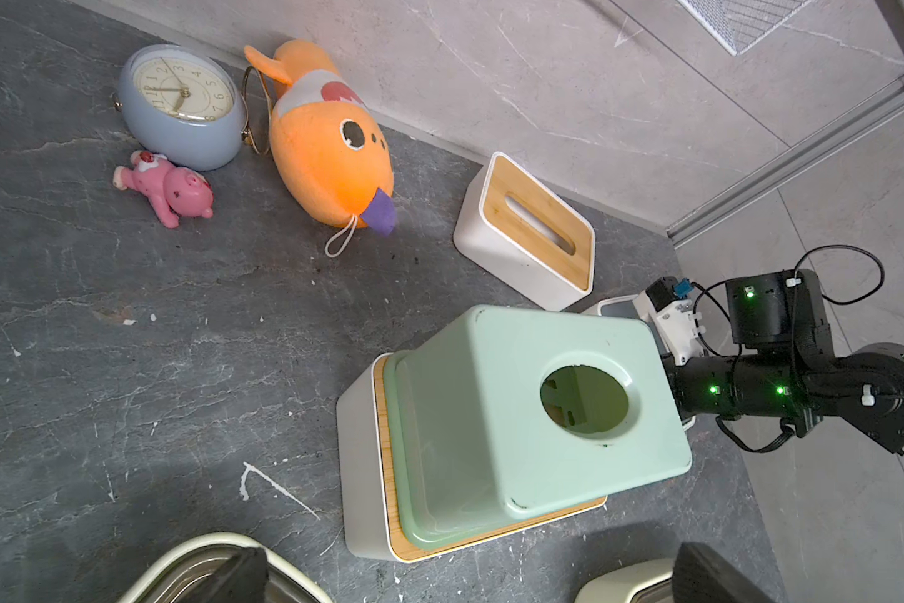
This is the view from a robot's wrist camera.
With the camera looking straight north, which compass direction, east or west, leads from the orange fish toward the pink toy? West.
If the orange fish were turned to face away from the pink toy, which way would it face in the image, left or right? Right.
